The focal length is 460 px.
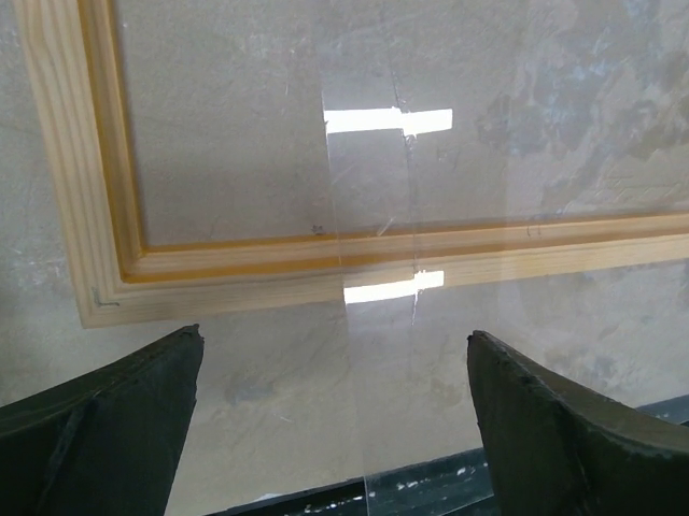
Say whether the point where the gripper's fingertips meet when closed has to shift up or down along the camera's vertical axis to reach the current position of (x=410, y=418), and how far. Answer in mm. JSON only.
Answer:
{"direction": "down", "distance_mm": 60}

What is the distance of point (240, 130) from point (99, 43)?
0.05 m

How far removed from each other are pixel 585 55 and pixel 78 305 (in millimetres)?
225

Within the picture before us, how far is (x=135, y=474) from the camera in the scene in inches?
4.04

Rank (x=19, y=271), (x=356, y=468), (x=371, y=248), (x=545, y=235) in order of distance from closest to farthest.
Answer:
(x=19, y=271) < (x=371, y=248) < (x=545, y=235) < (x=356, y=468)

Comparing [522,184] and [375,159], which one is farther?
[522,184]

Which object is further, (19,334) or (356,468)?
(356,468)

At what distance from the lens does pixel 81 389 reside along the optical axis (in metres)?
0.09

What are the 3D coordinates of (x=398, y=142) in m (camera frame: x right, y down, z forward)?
(0.022, -0.046, 0.184)

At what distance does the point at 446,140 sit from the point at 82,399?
156mm

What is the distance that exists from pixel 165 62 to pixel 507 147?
139 millimetres

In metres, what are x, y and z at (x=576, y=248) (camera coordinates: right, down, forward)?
(0.116, -0.005, 0.227)

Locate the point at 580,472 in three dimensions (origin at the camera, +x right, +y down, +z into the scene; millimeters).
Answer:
(38, 35, 73)

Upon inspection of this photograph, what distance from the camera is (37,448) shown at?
71 millimetres

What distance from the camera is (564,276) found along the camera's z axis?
23.9 centimetres

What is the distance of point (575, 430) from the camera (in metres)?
0.07

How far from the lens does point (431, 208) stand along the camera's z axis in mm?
200

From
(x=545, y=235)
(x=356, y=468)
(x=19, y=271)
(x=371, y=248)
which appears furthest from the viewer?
(x=356, y=468)

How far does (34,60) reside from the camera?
134 mm

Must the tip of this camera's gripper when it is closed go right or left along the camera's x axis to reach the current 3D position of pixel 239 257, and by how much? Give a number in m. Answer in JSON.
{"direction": "left", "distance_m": 0.038}

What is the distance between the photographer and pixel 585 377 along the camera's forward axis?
27.7 cm

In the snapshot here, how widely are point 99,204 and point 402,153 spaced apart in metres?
0.11

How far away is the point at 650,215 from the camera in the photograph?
0.24 metres

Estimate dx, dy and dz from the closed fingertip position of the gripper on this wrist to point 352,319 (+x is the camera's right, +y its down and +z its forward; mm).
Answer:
(7, 2, 61)

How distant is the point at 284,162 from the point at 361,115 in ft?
0.11

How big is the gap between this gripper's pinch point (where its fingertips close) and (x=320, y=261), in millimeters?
50

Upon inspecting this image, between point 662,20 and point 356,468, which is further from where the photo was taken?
point 356,468
